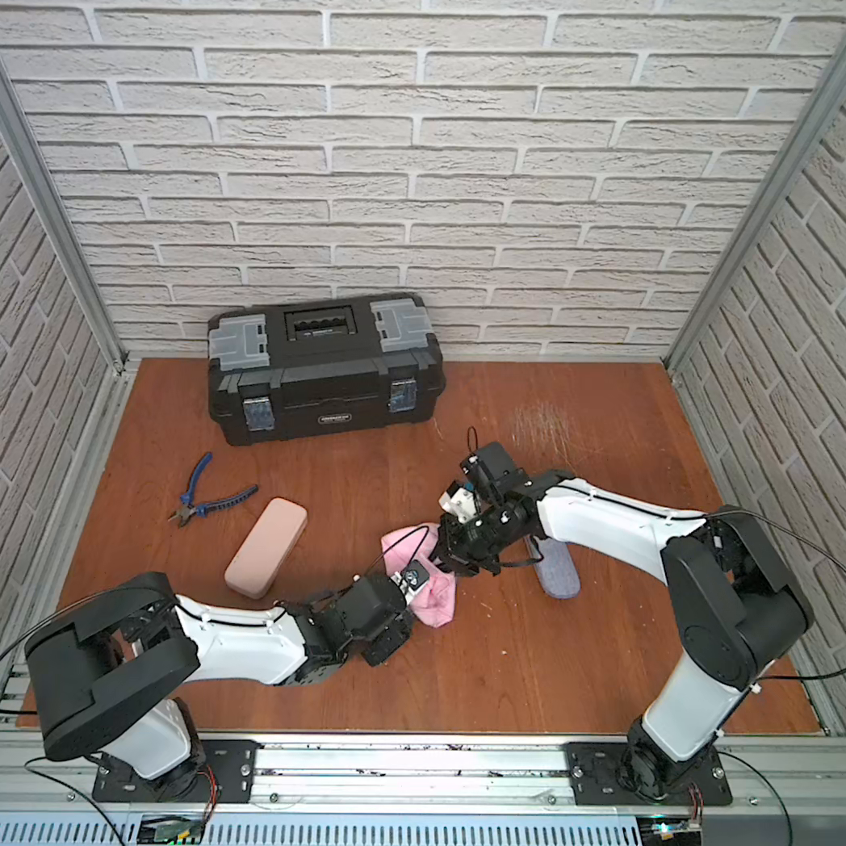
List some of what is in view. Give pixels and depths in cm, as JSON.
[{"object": "pink eyeglass case", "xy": [259, 564], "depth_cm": 91.8}, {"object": "blue handled pliers", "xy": [188, 508], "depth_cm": 98.5}, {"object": "aluminium mounting rail", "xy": [810, 776], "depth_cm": 77.3}, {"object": "black plastic toolbox", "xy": [285, 368], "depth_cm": 97.2}]
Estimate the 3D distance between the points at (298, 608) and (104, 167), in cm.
77.0
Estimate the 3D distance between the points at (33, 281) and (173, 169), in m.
0.296
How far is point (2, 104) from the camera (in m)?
0.847
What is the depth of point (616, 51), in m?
0.816
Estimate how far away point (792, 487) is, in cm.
92.6
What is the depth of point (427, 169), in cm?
95.6
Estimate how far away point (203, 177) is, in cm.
96.8
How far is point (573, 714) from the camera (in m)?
0.810
